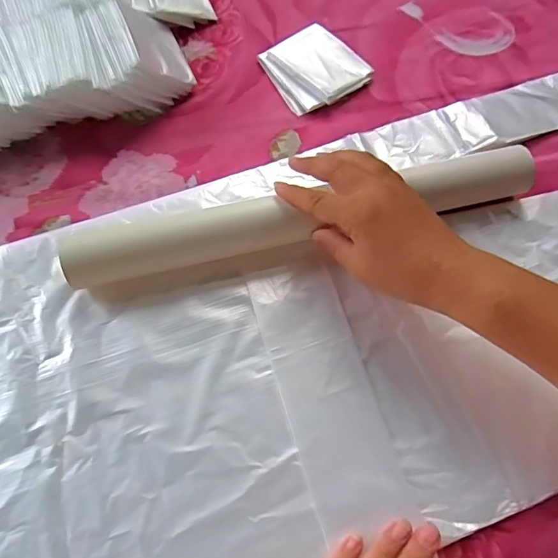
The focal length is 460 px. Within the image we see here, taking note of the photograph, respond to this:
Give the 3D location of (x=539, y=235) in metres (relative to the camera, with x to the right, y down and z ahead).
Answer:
(0.209, -0.035, 0.366)

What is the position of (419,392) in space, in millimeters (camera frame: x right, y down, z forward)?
(99, 80, 321)

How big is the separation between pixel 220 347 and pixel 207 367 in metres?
0.017

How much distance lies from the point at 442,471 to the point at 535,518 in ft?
0.206

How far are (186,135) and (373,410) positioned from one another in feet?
0.924

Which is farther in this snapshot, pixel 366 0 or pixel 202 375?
pixel 366 0

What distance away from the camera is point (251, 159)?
39.9 centimetres

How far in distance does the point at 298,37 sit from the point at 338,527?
417 millimetres

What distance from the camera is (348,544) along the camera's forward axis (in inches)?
10.74

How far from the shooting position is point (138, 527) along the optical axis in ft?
0.945

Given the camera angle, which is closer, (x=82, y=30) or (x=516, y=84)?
(x=82, y=30)

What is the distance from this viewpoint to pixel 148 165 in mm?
394

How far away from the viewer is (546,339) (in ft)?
0.833

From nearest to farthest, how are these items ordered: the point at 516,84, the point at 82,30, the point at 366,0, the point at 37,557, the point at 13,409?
the point at 37,557
the point at 13,409
the point at 82,30
the point at 516,84
the point at 366,0

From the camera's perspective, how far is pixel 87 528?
28.7 cm

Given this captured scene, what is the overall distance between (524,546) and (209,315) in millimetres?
256

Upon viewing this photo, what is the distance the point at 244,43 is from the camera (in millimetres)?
454

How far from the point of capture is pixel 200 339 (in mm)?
334

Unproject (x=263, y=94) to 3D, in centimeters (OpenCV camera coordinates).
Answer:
(-1.4, -17.4, 43.1)

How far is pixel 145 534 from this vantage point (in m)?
0.285

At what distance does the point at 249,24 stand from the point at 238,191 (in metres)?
0.204

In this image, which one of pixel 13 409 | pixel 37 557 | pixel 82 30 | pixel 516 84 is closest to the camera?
pixel 37 557

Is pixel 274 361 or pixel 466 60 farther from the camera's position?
pixel 466 60
